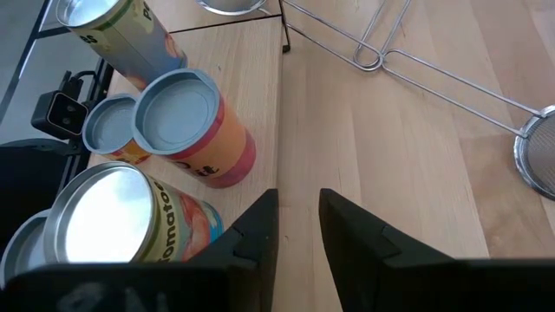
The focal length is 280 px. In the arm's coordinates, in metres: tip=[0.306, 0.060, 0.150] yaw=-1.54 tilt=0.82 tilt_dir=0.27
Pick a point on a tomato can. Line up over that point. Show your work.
Tomato can: pixel (124, 219)
Going straight down, the gripper lands at: (334, 249)
Gap right in the picture ≈ -0.099 m
Gap up in the picture ≈ 0.002 m
Picture right, in the arm's axes = (cos(yaw), sin(yaw)) = (cos(-1.54), sin(-1.54)) = (0.031, -1.000)
Picture up, in the arm's axes = (-sin(yaw), cos(yaw)) = (1.000, 0.031)
Move = gap right × picture right + gap up × picture up = -0.099 × (0.031, -1.000) + 0.002 × (1.000, 0.031) = (-0.001, 0.099) m
New position = tip + move = (0.306, 0.060) + (-0.001, 0.099) = (0.305, 0.159) m
Length of the move = √((-0.001)² + 0.099²) = 0.099 m
Lined up before the move (within 0.02 m)? 0.099 ≥ 0.02, so no
